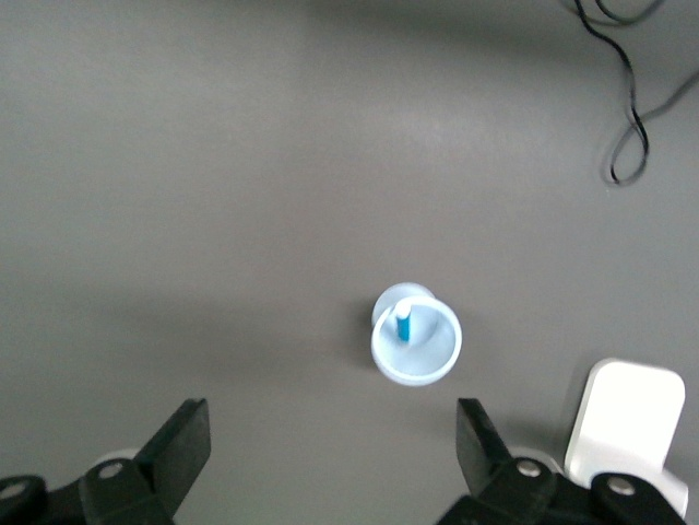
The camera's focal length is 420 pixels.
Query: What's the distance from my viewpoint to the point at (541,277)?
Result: The camera is separated from the point at (541,277) by 52.1 centimetres.
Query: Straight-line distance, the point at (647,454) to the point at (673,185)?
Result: The vector from the point at (647,454) to the point at (673,185) has a length of 34.7 centimetres.
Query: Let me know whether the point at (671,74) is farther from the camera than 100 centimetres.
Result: no
